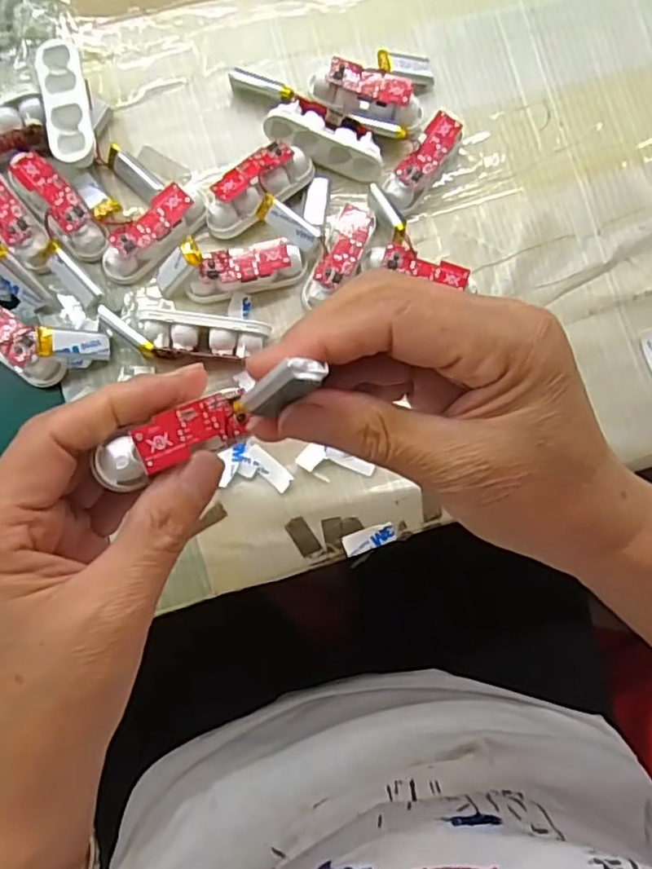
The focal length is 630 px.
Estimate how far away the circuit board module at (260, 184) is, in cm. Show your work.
Endpoints: (208, 230), (308, 157)
Real size ≈ 6.3 cm
Size in pixels = √((308 - 208)² + (230 - 157)²) = 124 px
Distance from the camera = focal length × real size / size in pixels = 630 × 6.3 / 124 = 32.0 cm
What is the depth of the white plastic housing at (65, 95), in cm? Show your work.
Endpoints: (54, 38), (77, 167)
Real size ≈ 6.4 cm
Size in pixels = √((77 - 54)² + (167 - 38)²) = 131 px
Distance from the camera = focal length × real size / size in pixels = 630 × 6.4 / 131 = 30.8 cm
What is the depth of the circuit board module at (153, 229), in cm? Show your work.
Endpoints: (104, 273), (199, 195)
Real size ≈ 6.1 cm
Size in pixels = √((199 - 104)² + (273 - 195)²) = 123 px
Distance from the camera = focal length × real size / size in pixels = 630 × 6.1 / 123 = 31.2 cm
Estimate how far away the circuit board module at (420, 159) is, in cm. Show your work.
Endpoints: (458, 119), (393, 206)
Real size ≈ 5.7 cm
Size in pixels = √((458 - 393)² + (206 - 119)²) = 109 px
Distance from the camera = focal length × real size / size in pixels = 630 × 5.7 / 109 = 32.9 cm
